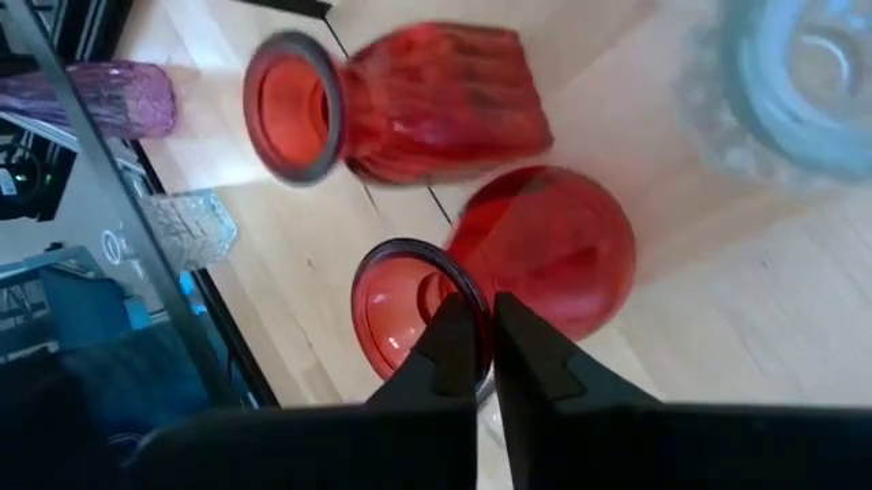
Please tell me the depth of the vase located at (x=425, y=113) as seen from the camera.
12.6cm
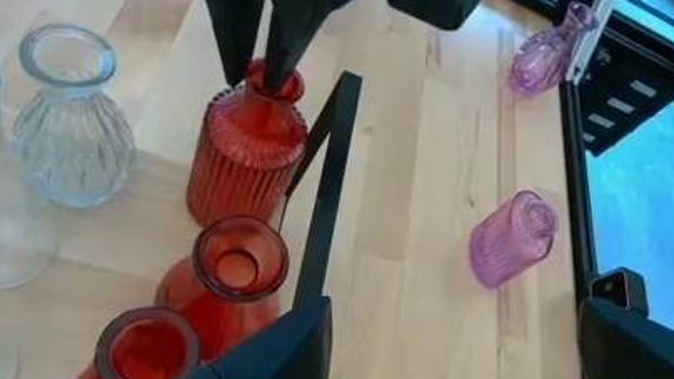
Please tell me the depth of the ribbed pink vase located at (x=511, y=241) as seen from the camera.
44.9cm
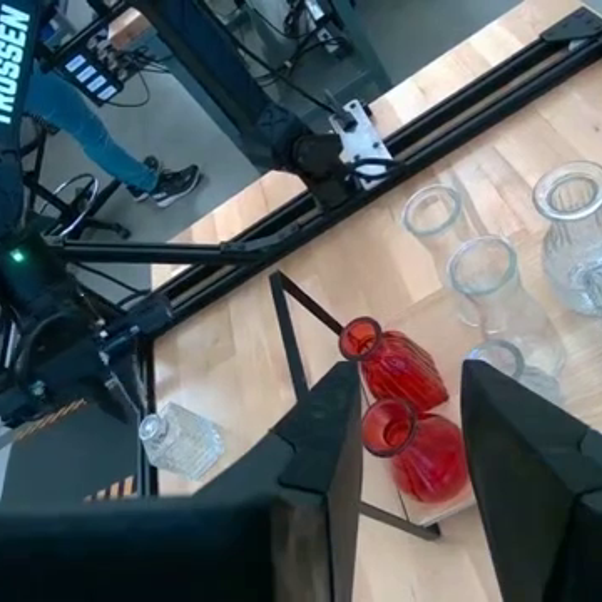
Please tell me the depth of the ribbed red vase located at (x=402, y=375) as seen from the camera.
43.2cm
